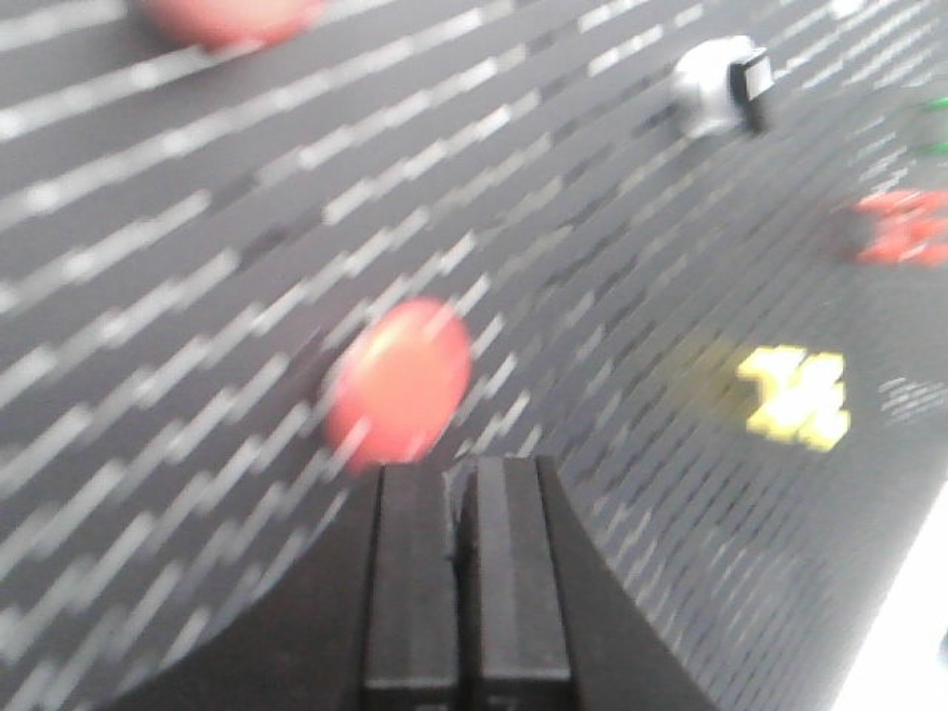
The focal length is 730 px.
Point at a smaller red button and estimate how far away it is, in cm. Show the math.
Pixel: (396, 391)
Endpoints: (354, 343), (442, 431)
Apparent size = √((442 − 354)² + (431 − 343)²) = 124 px
Actual size ≈ 3.7 cm
Depth = focal length × actual size / apparent size = 730 × 3.7 / 124 = 21.8 cm
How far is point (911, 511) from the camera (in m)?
0.60
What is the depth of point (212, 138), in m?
0.18
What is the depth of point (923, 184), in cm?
52.7
